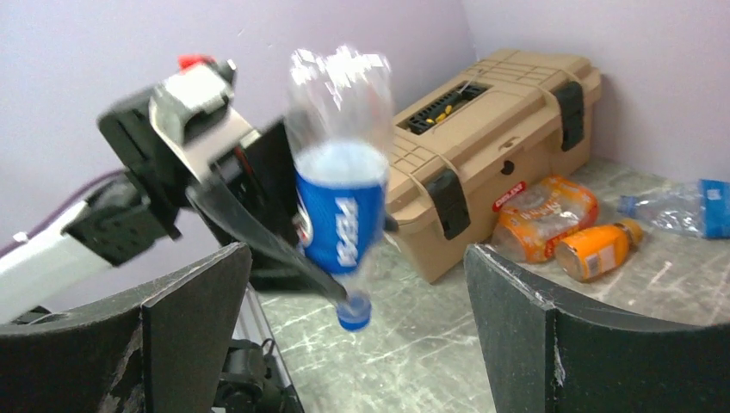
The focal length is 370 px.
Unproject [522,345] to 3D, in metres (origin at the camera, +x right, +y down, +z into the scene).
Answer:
(0.038, 0.035, 0.094)

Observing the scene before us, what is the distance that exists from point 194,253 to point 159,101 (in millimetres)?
572

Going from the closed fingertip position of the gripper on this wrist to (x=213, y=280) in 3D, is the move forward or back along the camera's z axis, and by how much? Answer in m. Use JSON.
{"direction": "back", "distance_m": 0.034}

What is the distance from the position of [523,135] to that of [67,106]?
2.283 feet

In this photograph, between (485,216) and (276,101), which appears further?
(276,101)

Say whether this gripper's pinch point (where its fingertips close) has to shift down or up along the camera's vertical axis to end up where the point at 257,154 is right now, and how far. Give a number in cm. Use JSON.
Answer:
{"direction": "up", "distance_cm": 5.6}

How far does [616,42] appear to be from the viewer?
579mm

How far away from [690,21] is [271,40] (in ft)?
2.043

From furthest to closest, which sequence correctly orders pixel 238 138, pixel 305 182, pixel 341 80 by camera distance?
pixel 238 138, pixel 305 182, pixel 341 80

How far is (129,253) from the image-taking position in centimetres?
35.0

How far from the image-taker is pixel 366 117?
196 mm

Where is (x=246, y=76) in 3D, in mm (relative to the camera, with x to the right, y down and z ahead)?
(-222, -229, 661)

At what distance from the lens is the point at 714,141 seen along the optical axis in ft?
1.776

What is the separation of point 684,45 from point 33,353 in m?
0.699

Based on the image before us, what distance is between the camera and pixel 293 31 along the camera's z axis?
0.669 metres

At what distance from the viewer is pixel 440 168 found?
54.5cm

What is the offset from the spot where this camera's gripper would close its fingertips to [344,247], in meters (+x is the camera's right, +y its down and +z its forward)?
(-0.012, 0.009, 0.096)

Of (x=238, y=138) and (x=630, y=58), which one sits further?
(x=630, y=58)

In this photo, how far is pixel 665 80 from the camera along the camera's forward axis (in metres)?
0.549

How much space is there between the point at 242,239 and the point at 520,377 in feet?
0.643

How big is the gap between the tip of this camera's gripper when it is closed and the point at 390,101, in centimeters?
9.1

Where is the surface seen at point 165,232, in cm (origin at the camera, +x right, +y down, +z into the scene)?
(-18.8, 2.5, 33.8)

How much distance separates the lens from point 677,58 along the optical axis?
0.520 m

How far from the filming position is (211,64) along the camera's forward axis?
0.783 feet

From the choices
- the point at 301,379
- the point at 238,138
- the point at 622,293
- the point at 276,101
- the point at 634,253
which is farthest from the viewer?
the point at 276,101

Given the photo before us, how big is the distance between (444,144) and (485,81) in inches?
7.44

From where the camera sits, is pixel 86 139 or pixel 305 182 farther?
pixel 86 139
